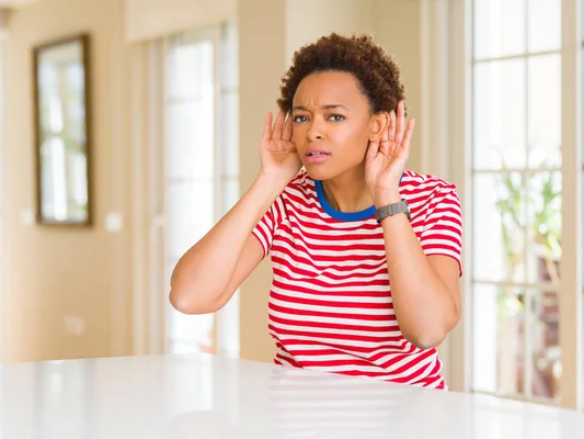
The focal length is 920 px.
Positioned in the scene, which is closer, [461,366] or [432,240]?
[432,240]

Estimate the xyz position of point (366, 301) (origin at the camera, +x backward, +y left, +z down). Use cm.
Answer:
(-168, -14, 15)

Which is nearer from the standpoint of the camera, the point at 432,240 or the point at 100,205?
the point at 432,240

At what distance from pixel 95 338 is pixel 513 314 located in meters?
3.03

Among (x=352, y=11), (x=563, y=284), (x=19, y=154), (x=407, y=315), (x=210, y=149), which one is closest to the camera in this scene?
(x=407, y=315)

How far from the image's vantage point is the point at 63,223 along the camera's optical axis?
19.4 feet

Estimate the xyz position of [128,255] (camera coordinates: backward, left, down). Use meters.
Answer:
(-5.37, 0.95, 0.21)

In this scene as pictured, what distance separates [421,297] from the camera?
1.61 metres

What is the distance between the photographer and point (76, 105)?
5772 millimetres

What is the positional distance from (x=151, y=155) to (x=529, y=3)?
8.40 feet

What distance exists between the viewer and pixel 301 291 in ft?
5.61

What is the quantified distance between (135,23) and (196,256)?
138 inches

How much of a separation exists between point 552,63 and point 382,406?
7.79 ft

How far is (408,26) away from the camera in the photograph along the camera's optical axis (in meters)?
3.70

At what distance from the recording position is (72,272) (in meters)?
5.87

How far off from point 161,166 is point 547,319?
2.63 metres

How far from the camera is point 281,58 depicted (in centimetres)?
377

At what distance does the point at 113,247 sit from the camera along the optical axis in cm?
548

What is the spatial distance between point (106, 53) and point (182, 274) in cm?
389

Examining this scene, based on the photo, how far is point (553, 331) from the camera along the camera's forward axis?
3.29m

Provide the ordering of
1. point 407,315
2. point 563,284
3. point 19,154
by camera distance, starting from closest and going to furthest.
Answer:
point 407,315 → point 563,284 → point 19,154

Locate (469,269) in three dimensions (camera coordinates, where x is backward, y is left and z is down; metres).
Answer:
(-3.58, -0.69, 0.19)
